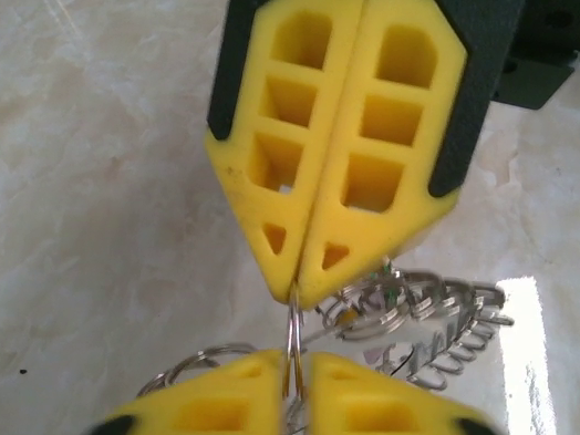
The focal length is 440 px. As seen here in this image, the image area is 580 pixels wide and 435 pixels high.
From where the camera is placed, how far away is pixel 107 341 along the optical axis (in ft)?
0.884

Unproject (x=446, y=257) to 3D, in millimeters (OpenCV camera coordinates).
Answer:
(100, 25, 276)

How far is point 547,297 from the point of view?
25.8 cm

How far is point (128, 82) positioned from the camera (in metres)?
0.385

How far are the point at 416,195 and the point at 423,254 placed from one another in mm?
211

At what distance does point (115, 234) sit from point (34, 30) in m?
0.274

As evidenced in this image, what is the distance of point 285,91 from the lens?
0.085m

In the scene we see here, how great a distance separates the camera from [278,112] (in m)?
0.091

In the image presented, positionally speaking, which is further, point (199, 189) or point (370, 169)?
point (199, 189)

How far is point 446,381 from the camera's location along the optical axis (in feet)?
0.787

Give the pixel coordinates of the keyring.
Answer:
(422, 316)

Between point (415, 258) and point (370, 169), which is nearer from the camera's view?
point (370, 169)

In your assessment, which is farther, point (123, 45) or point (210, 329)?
point (123, 45)

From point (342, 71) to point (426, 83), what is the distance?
0.016 meters

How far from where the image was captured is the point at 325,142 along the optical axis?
8.1cm

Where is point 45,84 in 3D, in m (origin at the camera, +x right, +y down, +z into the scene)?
(-0.222, -0.121, 0.393)

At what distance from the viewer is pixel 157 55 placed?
398mm

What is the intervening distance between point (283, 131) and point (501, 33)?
41 mm
